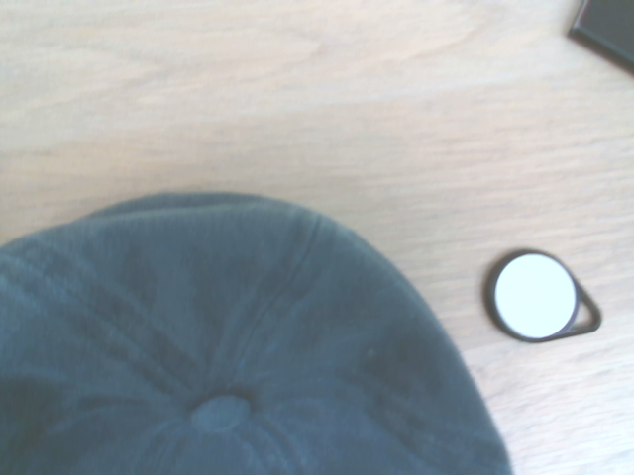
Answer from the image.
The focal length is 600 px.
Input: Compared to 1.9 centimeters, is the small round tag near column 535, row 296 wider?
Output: yes
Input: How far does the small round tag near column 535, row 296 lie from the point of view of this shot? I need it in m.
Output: approximately 0.215 meters
